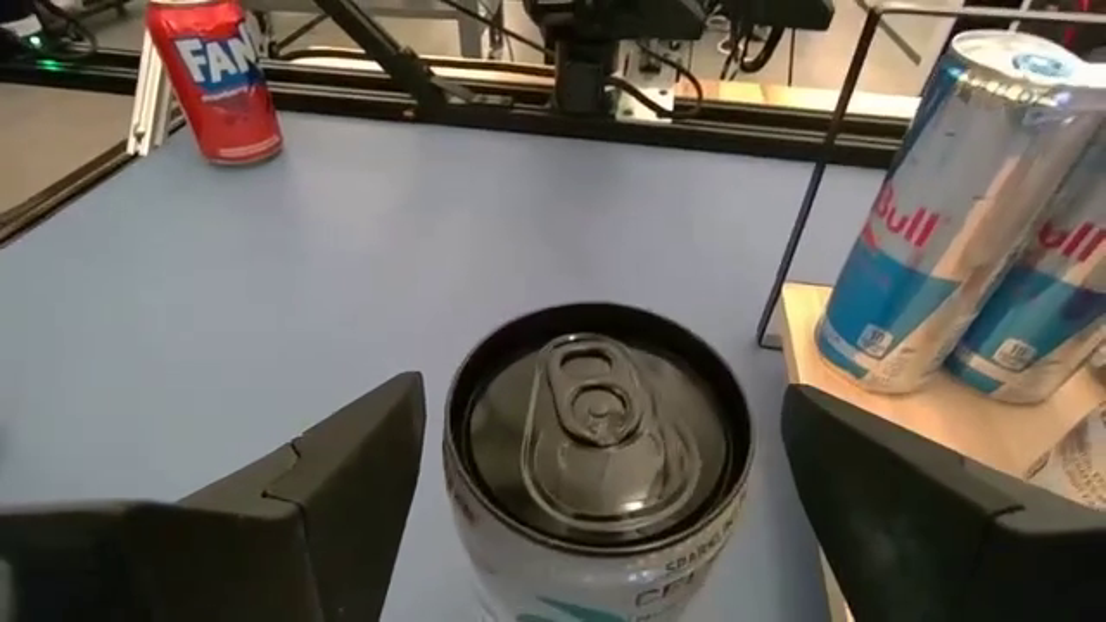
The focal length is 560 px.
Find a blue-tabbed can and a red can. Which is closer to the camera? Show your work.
Blue-tabbed can: at (1034, 334), depth ~ 21.9 cm
Red can: at (225, 135), depth ~ 44.4 cm
Compare the depths: 21.9 < 44.4
Closer: blue-tabbed can
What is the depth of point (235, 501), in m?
0.061
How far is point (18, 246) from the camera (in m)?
0.385
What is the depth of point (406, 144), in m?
0.505
